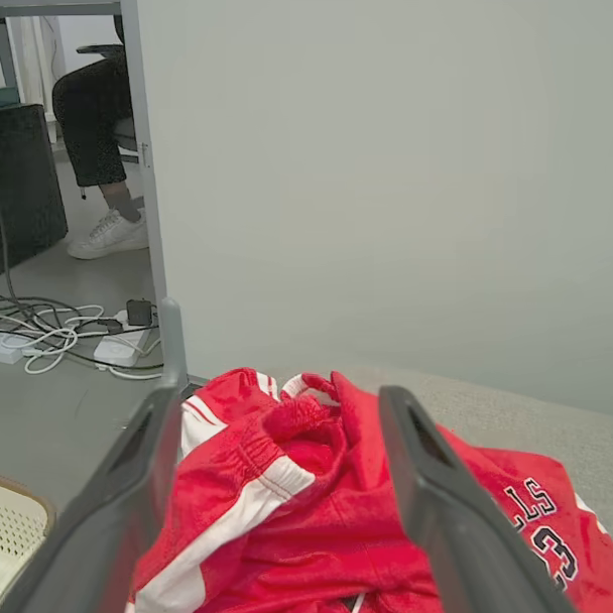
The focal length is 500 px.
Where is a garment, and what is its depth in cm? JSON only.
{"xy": [91, 92], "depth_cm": 160.5}
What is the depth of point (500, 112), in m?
0.587
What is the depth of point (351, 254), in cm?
74.0
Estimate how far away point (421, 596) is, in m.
0.245
